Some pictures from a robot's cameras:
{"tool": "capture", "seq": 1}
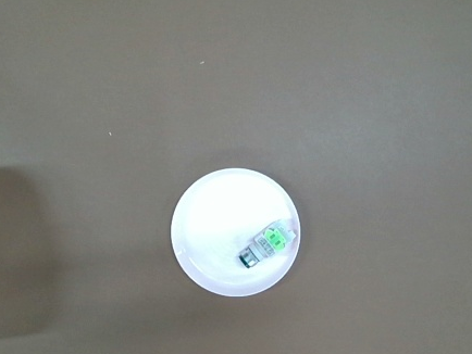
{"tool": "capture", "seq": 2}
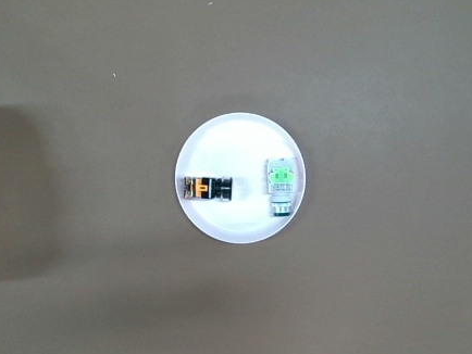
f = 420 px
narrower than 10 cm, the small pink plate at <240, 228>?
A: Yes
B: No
B: No

